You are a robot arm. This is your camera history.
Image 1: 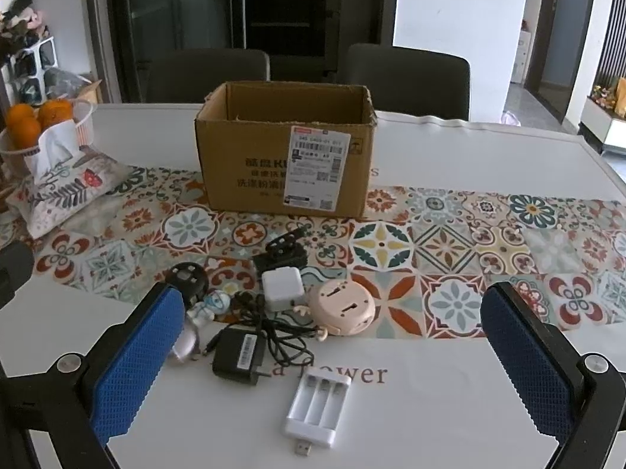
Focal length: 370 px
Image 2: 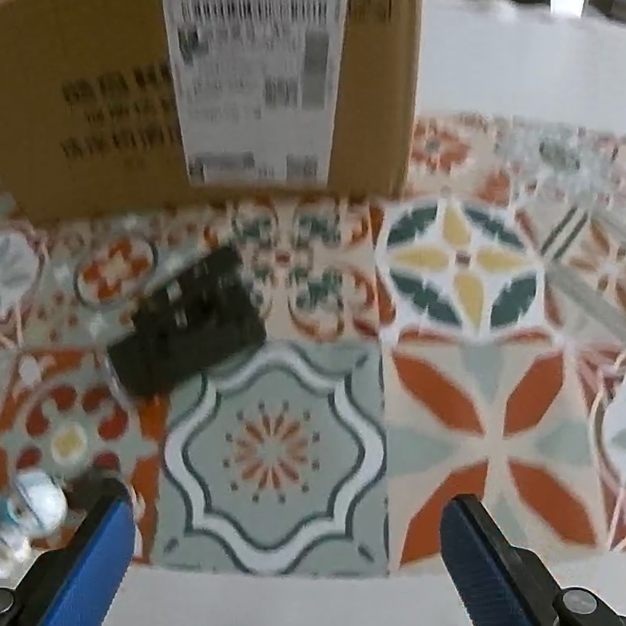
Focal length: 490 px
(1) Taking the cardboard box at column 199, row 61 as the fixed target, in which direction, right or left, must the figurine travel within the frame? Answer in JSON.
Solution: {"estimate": "right"}
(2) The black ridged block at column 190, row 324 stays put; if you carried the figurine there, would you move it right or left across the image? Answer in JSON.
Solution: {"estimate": "right"}
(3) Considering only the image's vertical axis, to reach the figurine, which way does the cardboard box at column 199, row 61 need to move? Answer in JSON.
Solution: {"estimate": "down"}
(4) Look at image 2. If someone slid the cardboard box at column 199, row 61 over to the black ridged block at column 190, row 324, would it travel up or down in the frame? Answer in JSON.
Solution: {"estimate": "down"}
